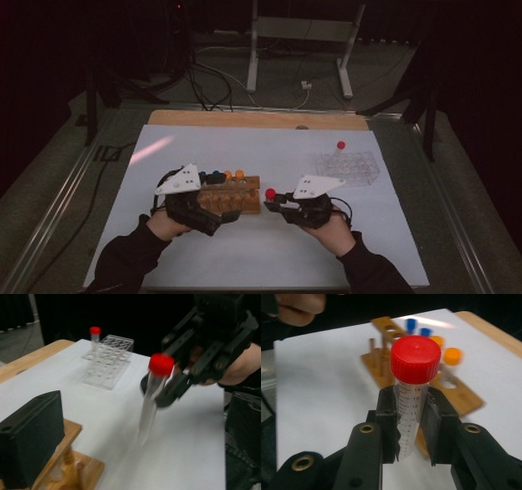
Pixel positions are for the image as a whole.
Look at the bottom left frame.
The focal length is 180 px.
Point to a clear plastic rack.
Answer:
[108,362]

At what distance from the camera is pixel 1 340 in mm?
1952

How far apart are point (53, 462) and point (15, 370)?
41.4 centimetres

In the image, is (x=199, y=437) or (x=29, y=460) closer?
(x=29, y=460)

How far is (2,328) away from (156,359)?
2.556 metres

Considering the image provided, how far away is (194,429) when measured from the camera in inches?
14.18

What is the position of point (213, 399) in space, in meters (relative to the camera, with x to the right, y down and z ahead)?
(0.207, 0.020, 0.446)

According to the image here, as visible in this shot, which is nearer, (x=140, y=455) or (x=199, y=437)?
(x=140, y=455)

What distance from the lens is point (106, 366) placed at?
427 millimetres

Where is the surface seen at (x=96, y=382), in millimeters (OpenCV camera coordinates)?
(-85, -23, 446)

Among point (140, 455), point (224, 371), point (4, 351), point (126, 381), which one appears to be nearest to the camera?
point (224, 371)

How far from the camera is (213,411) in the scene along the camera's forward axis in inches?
16.15

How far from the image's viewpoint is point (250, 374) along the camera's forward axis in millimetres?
272

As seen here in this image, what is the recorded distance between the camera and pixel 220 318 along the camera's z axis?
0.622 ft

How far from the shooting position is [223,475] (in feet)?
0.940

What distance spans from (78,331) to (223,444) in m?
1.264

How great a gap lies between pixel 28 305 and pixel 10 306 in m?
0.246

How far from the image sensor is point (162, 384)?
16.2 centimetres
